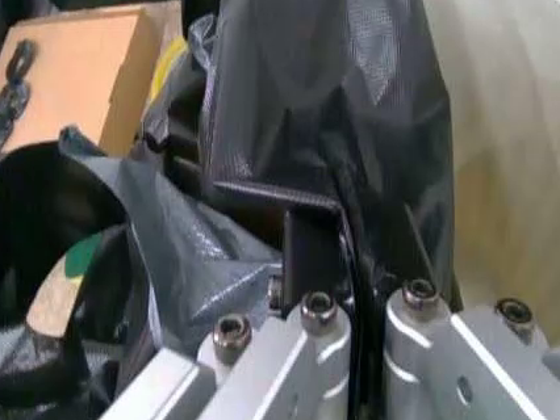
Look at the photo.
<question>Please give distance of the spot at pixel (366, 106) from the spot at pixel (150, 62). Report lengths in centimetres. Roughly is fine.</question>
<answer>58</answer>
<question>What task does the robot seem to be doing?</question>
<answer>Handling a black plastic bag</answer>
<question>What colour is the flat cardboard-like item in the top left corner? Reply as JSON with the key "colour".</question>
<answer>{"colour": "light brown"}</answer>
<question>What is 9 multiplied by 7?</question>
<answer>63</answer>
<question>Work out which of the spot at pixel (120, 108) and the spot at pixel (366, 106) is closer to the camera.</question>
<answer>spot at pixel (366, 106)</answer>
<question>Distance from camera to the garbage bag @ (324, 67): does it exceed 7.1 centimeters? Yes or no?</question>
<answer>yes</answer>
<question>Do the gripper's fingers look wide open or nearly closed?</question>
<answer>Nearly closed</answer>
